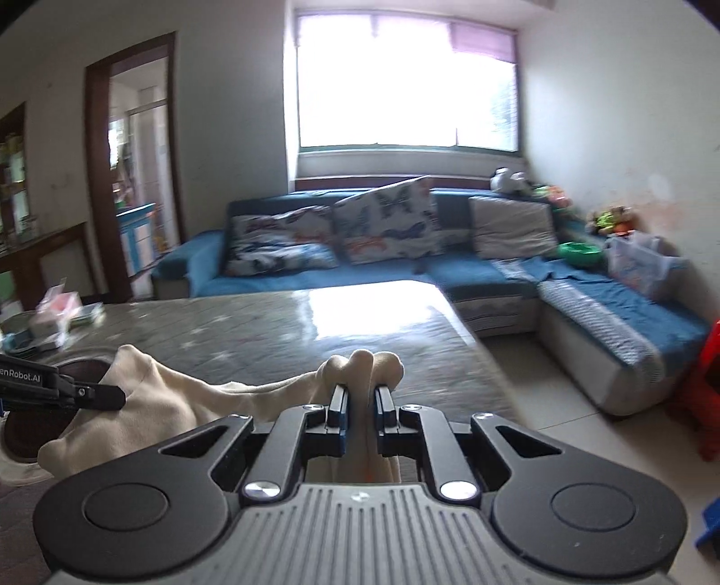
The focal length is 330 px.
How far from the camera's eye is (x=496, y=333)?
1.659m

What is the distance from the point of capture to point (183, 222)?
206.6 centimetres

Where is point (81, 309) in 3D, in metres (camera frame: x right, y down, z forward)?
(-0.636, -0.007, 0.563)

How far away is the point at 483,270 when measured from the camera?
68.47 inches

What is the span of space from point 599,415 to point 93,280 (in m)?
3.473

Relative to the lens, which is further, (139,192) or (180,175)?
(139,192)

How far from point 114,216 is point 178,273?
1.508 m

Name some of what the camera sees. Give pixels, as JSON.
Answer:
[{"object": "wide sliding window", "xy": [407, 86]}]

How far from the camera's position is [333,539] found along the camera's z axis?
0.044 m

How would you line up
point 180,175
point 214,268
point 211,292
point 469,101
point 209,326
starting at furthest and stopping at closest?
point 469,101 → point 180,175 → point 214,268 → point 211,292 → point 209,326

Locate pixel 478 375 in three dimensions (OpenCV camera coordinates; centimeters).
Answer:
(14.0, 7.6, 38.0)

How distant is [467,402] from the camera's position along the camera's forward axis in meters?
0.337

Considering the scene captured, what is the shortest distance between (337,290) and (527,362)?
4.279ft

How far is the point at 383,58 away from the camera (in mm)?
2282

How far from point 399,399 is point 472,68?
3.226m

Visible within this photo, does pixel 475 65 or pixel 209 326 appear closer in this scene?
pixel 209 326

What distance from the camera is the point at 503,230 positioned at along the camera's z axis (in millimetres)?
2010

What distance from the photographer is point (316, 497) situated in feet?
0.180
